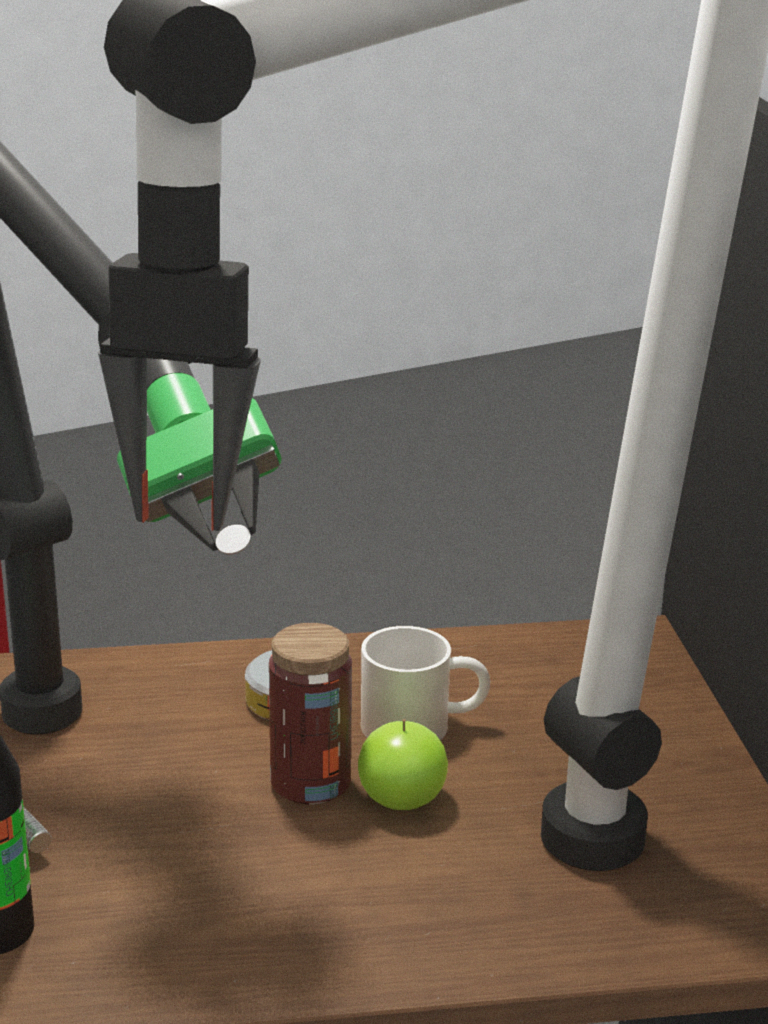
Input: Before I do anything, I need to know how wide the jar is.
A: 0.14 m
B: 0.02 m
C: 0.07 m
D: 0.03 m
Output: C
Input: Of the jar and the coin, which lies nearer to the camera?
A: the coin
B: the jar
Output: A
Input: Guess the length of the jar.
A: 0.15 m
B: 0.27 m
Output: A
